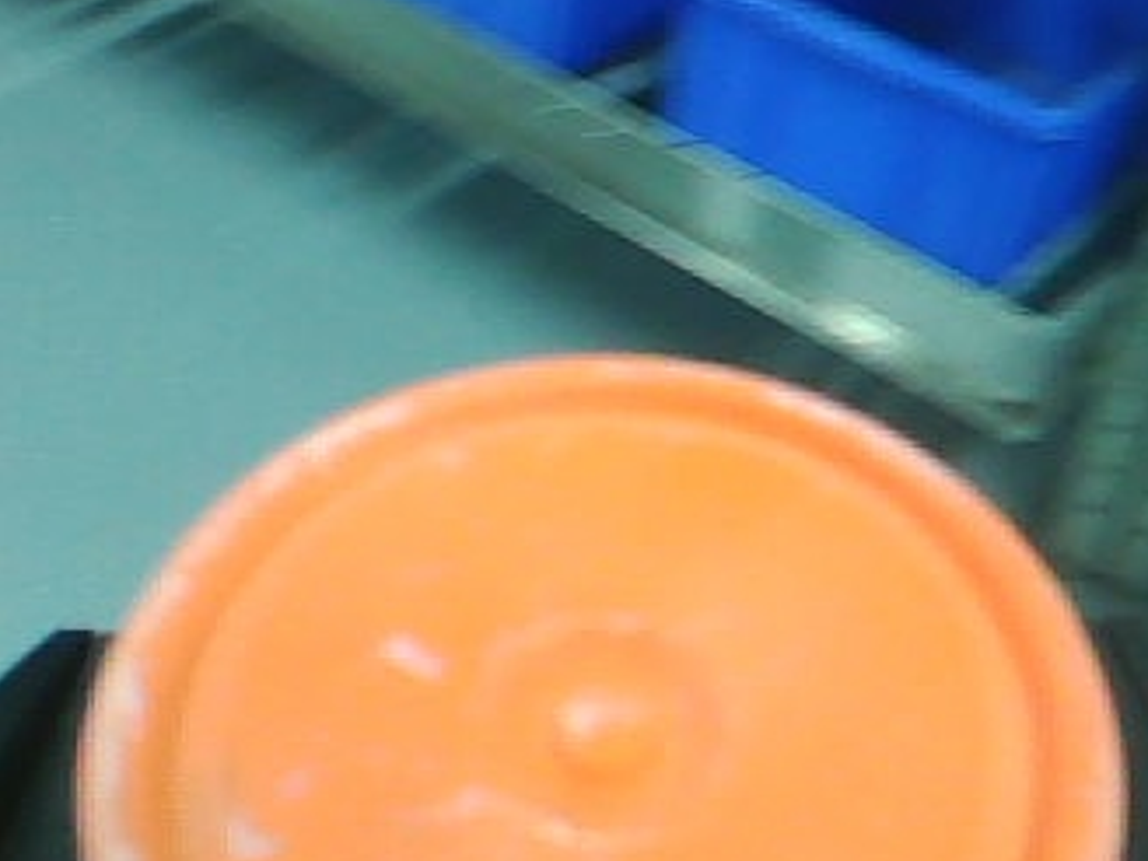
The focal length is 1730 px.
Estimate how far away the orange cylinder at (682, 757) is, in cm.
9.0
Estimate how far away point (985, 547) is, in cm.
10.3
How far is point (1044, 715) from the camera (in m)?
0.09
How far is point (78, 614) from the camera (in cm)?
146.5
